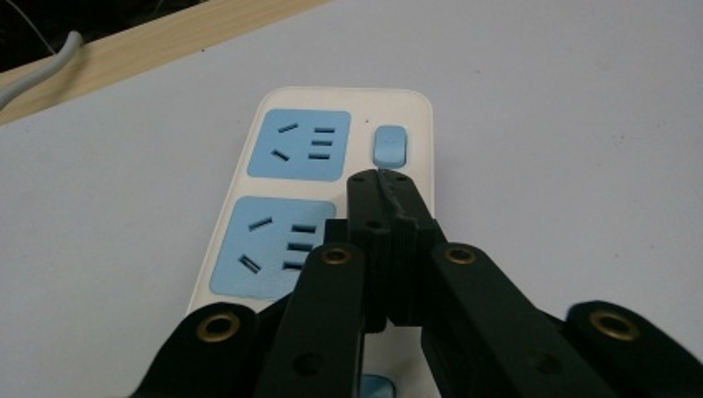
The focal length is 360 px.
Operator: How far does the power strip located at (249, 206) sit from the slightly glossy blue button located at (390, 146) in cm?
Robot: Roughly 5.3 cm.
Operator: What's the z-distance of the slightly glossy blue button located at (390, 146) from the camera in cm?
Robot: Roughly 12.7 cm.
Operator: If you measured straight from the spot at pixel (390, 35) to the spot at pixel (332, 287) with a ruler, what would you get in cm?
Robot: Roughly 18.8 cm.
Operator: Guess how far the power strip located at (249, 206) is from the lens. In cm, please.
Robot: Roughly 12.0 cm.
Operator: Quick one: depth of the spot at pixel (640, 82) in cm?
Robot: Roughly 17.7 cm.
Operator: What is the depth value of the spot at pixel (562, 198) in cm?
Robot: Roughly 14.5 cm.
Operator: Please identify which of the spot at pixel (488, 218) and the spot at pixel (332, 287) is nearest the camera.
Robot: The spot at pixel (332, 287).
